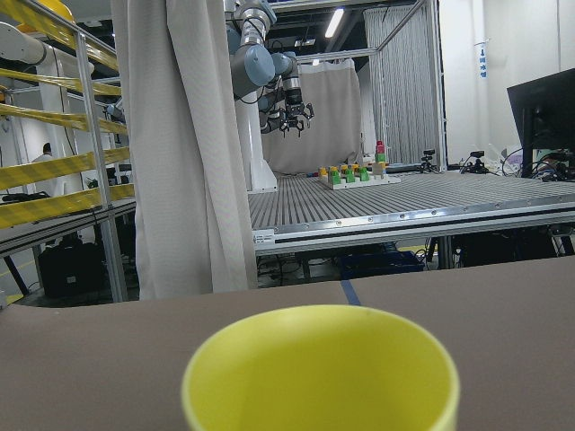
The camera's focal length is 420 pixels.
What is the distance between the camera and the point at <134, 21>?

That's 926 millimeters.

Could you estimate how far the point at <105, 393> is from the camera?

It's 279 millimeters away.

distance camera the point at <195, 381>

120 millimeters or so.

Which of these is closer to the viewer: the point at <212, 312> or the point at <488, 356>?

The point at <488, 356> is closer to the camera.

What is the distance between the camera and the point at <454, 302>?

About 371 millimeters.

Calculate the distance from the point at <134, 21> to the point at <195, 381>.

They're about 992 millimeters apart.

Checking: how far is the point at <341, 415> from my camera right now?

The depth is 149 millimeters.

Q: distance between the point at <454, 302> and the point at <341, 415>?

I get 256 millimeters.

